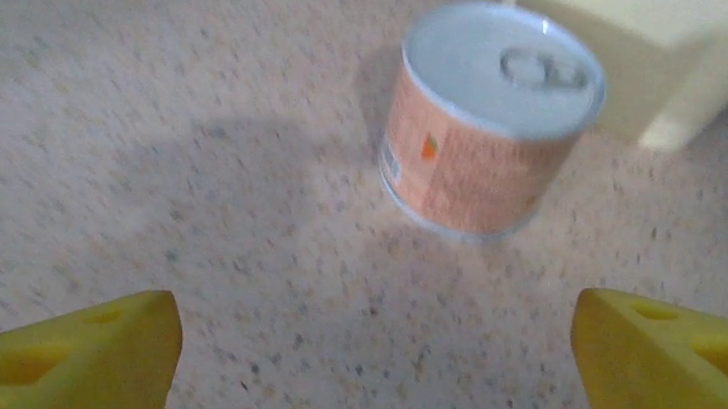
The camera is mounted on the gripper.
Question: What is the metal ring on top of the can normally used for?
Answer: It is pulled to open the can's lid.

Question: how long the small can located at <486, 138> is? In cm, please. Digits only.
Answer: 9.6

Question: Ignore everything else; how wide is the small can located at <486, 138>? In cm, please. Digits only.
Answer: 6.7

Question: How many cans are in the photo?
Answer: One can

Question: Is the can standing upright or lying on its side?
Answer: Standing upright

